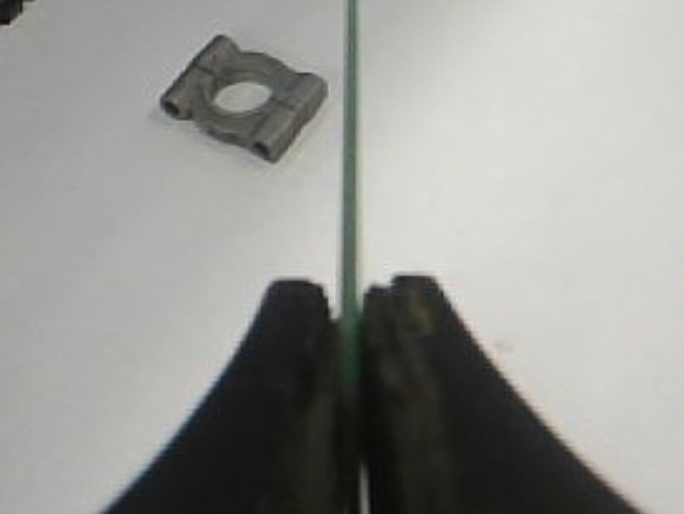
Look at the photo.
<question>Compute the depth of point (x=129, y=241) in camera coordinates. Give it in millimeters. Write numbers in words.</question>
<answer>Four hundred forty millimetres</answer>
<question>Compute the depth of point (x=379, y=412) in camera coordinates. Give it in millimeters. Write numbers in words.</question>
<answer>One hundred eight millimetres</answer>
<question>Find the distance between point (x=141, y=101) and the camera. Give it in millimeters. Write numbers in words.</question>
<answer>Four hundred seventy-seven millimetres</answer>
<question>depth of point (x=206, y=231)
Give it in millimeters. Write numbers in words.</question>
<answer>Four hundred forty-two millimetres</answer>
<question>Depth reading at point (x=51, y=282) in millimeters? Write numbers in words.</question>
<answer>Four hundred thirty-three millimetres</answer>
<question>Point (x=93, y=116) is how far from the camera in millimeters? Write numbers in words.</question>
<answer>Four hundred seventy-three millimetres</answer>
